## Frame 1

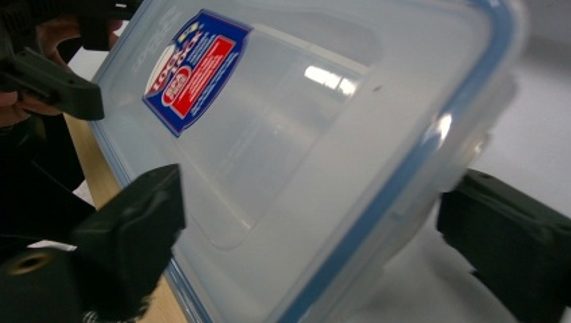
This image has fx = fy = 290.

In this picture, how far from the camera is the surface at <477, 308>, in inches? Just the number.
4.3
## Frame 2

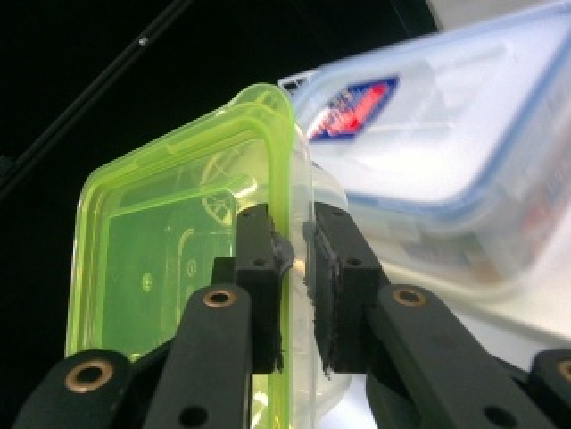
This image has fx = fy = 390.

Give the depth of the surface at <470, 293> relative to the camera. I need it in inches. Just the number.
7.3
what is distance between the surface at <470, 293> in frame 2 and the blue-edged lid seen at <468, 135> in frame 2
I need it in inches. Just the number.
2.9
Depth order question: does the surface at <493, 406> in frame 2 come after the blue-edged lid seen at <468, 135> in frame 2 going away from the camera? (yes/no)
no
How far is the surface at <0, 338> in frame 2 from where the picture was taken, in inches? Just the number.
39.0
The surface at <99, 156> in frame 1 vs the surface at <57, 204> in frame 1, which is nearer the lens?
surface at <99, 156> in frame 1
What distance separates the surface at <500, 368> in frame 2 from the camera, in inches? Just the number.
2.2
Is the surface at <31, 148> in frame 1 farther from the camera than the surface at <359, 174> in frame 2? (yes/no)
yes
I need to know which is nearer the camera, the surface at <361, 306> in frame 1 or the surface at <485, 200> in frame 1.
surface at <485, 200> in frame 1
